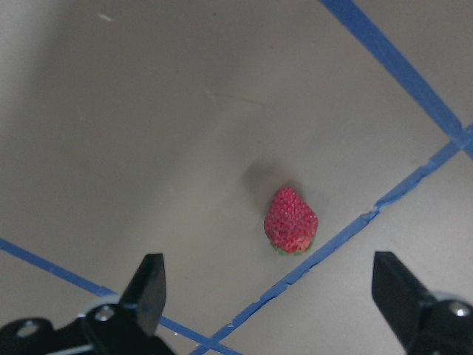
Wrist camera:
the strawberry seen at (291, 223) est. width (cm): 2.9
